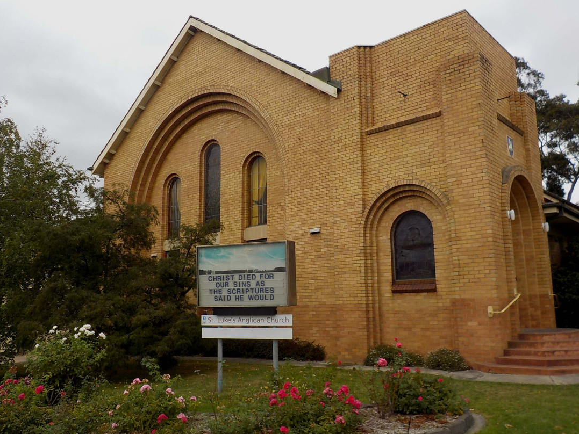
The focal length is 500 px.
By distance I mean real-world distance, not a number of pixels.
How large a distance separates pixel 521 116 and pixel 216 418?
40.7 ft

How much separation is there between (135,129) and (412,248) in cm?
1325

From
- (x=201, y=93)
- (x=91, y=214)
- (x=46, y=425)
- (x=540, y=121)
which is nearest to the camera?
(x=46, y=425)

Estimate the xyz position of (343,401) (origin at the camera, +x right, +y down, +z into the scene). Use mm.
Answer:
(698, 2375, 6450)

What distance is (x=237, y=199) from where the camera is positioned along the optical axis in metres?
17.3

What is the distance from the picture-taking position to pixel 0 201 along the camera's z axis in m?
13.2

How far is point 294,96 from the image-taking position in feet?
50.4

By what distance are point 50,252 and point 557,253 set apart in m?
15.9

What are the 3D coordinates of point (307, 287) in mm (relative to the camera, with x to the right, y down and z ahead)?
(517, 1999, 14180)

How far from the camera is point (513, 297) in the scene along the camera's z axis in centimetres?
1203

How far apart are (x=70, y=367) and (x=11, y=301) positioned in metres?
5.01

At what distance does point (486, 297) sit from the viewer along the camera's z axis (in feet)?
36.6

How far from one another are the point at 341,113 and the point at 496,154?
4.22 metres

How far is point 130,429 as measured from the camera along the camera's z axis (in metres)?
6.37

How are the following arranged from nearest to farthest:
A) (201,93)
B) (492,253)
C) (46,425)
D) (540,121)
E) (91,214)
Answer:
(46,425)
(492,253)
(91,214)
(201,93)
(540,121)

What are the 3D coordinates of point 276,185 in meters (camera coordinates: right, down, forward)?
(-0.43, -1.04, 16.22)

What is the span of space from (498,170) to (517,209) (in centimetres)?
281

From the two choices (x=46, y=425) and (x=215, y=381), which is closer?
(x=46, y=425)

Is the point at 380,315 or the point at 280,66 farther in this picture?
the point at 280,66

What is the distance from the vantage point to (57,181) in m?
14.5

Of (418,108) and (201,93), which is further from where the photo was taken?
(201,93)

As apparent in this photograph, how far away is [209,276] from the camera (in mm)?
11093

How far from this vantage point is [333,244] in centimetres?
1381
